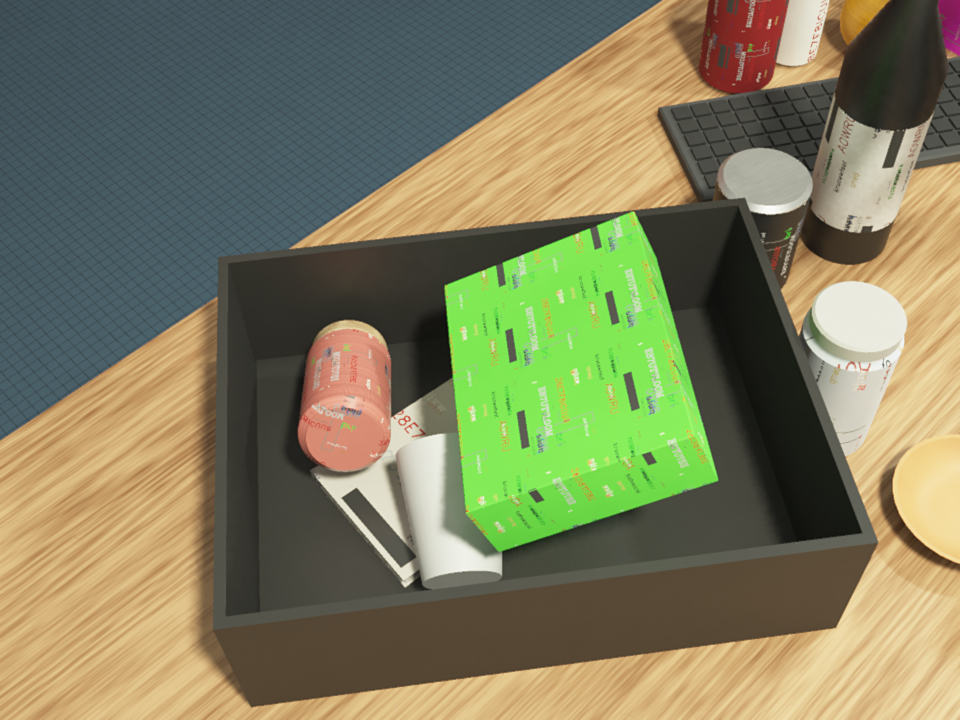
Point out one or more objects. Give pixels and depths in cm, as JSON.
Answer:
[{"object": "box", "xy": [571, 387], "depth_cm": 72.8}, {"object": "cup", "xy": [443, 516], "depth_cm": 77.7}]

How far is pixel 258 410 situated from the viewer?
91.5 cm

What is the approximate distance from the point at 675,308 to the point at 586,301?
217mm

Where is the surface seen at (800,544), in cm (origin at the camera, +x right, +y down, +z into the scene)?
(19.4, 11.1, 69.8)

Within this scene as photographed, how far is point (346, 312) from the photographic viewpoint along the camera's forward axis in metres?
0.915

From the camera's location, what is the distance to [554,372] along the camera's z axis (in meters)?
0.742

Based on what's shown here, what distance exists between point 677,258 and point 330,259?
0.273 m

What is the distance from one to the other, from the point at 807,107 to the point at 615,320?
0.469 m

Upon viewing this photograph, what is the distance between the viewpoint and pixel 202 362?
0.951 m

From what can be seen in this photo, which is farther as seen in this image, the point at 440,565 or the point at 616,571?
the point at 440,565

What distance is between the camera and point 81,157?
7.712 feet

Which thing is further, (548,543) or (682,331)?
(682,331)

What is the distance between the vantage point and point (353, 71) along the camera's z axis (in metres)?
2.496

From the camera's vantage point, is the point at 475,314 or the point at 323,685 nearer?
the point at 323,685

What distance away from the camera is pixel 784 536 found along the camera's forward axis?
0.833 meters

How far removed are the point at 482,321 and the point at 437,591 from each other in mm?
201

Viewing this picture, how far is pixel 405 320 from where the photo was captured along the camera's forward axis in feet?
3.056

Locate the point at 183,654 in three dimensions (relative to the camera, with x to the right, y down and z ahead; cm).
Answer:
(-20.4, 20.2, 79.4)
